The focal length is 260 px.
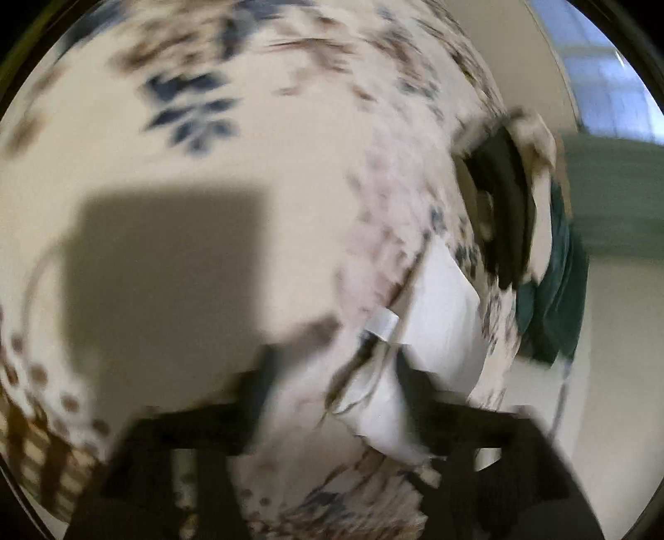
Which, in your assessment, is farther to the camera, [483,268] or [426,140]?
[483,268]

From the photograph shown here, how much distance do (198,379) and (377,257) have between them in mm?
156

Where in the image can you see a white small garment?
(440,316)

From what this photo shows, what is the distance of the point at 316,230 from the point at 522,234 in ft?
1.260

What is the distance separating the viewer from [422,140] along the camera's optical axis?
0.254 metres

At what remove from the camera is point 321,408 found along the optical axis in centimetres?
17.1

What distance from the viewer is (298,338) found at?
153mm

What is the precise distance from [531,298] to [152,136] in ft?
3.486

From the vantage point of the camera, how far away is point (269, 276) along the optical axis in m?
0.138

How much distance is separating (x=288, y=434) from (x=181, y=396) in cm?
8.0

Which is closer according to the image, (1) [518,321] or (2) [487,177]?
(2) [487,177]

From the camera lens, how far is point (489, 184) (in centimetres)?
32.1

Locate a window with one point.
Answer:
(598, 62)

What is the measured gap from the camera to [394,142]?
21.5 cm

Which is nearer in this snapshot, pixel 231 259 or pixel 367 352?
pixel 231 259

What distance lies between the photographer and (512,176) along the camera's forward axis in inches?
11.61

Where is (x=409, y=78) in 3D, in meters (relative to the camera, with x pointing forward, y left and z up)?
(0.240, -0.095, 0.264)

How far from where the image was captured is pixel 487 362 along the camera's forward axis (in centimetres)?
54.1

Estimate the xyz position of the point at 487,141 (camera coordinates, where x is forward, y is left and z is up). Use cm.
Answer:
(30.9, -24.3, 22.7)
